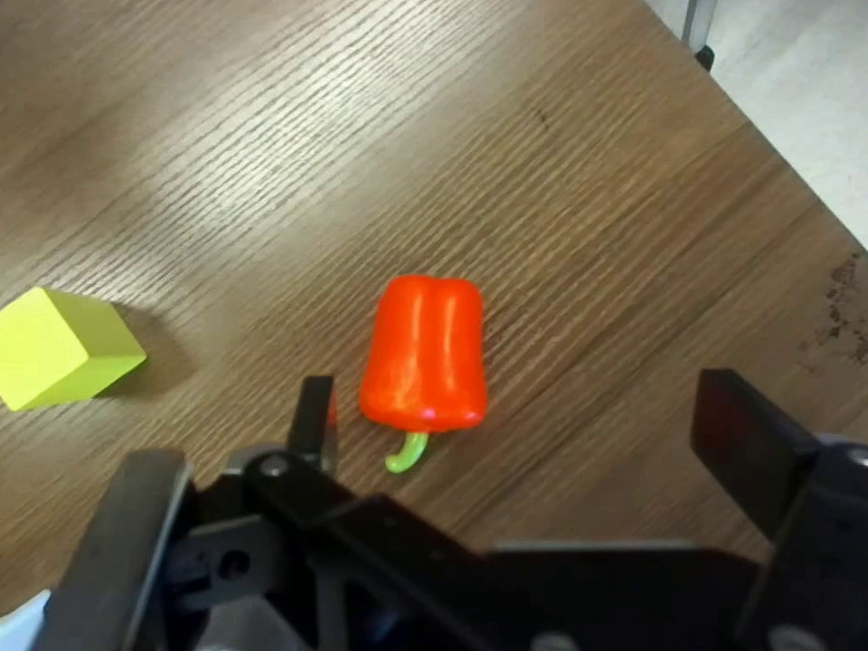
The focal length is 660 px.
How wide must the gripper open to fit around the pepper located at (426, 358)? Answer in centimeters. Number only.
4.6
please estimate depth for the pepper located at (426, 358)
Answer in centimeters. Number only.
24.3
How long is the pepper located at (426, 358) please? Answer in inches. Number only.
2.6
